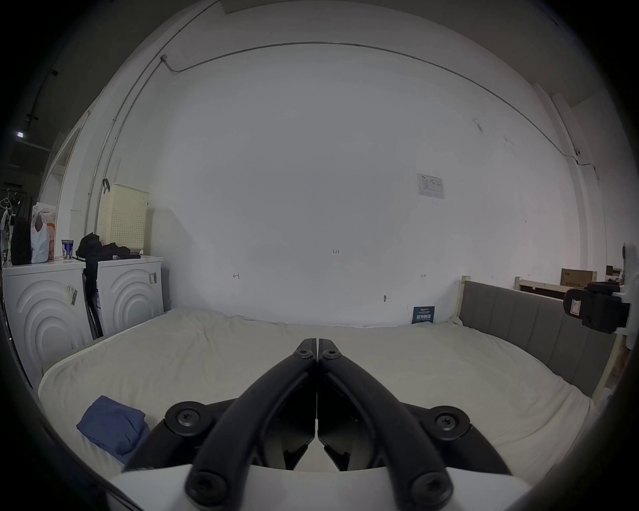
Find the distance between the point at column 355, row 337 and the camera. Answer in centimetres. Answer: 95.2 centimetres or so.
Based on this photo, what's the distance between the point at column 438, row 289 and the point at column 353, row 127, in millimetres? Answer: Looks like 1298 millimetres.
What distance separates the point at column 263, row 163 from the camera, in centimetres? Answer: It's 115.1 centimetres away.
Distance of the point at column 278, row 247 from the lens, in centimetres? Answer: Roughly 116.6 centimetres.
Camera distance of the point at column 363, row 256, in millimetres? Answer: Depth: 1161 millimetres.
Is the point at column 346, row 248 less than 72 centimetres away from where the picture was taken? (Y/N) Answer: N
